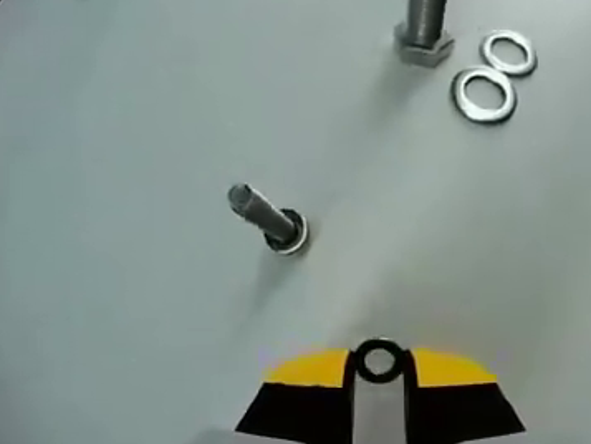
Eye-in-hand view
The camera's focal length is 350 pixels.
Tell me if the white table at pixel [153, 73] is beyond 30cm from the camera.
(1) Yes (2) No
2
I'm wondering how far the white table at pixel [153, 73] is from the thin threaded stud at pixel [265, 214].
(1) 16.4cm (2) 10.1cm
1
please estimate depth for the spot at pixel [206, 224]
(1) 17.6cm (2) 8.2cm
1
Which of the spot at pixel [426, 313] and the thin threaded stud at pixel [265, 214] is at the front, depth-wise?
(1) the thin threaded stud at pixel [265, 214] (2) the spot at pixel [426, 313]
1
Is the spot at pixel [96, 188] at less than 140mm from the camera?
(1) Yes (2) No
2
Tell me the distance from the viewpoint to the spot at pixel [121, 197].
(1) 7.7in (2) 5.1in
1
